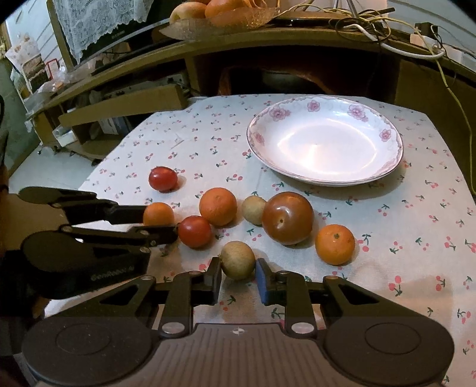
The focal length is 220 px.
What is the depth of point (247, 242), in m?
0.191
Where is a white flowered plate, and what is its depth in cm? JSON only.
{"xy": [321, 140], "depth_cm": 25.4}
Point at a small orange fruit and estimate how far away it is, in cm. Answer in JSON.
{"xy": [334, 239], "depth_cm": 15.0}
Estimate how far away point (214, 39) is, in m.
0.303
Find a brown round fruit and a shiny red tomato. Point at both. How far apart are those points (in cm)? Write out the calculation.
Brown round fruit: pixel (288, 214), depth ≈ 16.0 cm
Shiny red tomato: pixel (162, 178), depth ≈ 24.3 cm
Offset across the image ≈ 13.1 cm
Depth offset = 24.3 - 16.0 = 8.3 cm
Straight-line distance = √(offset across the image² + depth offset²) = √(13.1² + 8.3²) = 15.5 cm
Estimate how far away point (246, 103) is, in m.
0.374
